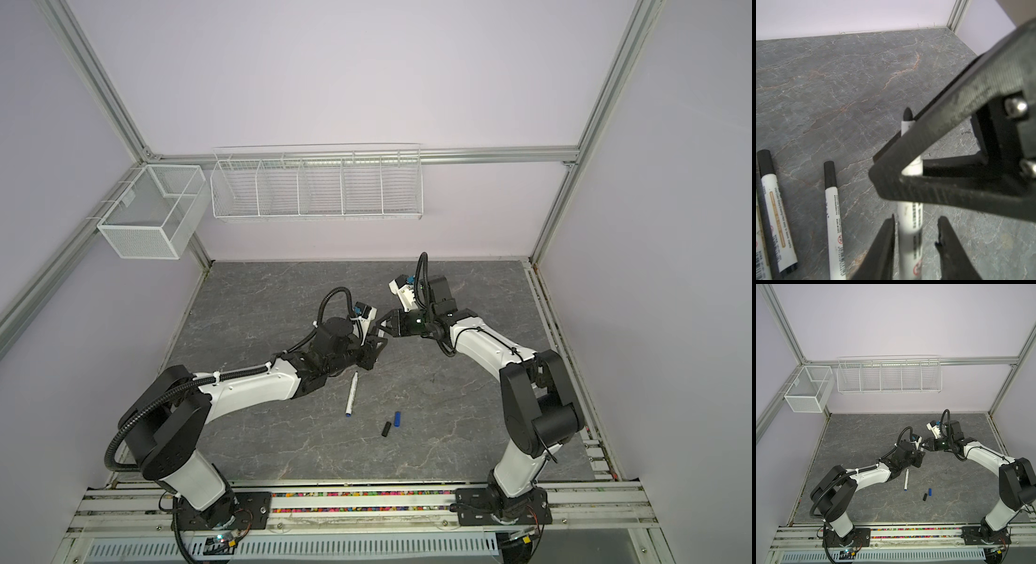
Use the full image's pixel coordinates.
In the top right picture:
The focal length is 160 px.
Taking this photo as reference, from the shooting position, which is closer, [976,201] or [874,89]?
[976,201]

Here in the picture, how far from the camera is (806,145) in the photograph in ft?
0.80

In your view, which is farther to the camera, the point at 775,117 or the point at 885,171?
the point at 775,117

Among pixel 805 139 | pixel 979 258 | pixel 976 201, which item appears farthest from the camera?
pixel 805 139

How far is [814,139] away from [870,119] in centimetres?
9.0

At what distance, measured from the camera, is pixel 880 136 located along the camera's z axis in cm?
27.1

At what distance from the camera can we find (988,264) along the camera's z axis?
0.660ft

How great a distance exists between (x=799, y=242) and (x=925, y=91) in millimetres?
314

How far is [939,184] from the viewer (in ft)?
0.21

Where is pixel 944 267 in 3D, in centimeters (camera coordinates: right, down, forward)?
(2.3, 5.6, 7.3)

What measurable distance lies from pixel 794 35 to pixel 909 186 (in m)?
0.43

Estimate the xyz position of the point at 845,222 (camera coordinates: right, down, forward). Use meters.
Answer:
(-0.061, 0.093, 0.202)

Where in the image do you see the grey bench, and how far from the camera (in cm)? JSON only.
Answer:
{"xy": [807, 84], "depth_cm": 29.9}

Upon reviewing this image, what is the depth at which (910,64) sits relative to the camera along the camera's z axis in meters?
0.39

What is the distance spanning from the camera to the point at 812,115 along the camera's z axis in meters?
0.27

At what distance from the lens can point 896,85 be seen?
34.2cm

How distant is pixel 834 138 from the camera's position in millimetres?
255

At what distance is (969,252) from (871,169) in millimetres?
214
